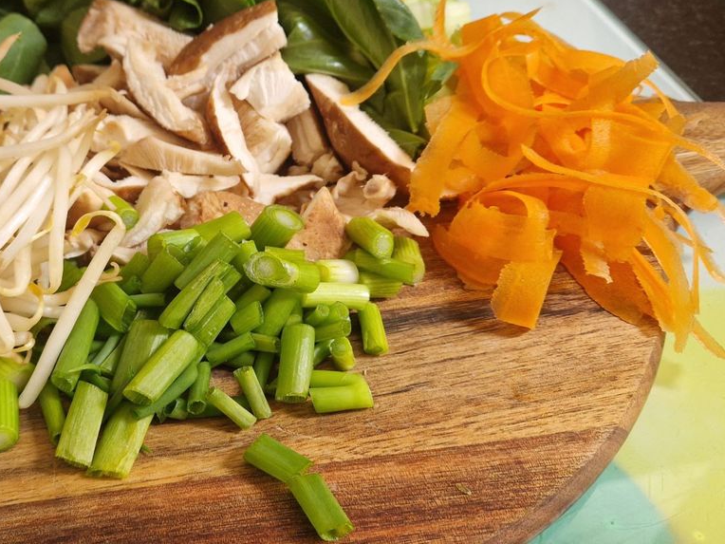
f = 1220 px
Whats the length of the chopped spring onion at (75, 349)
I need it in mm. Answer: 34
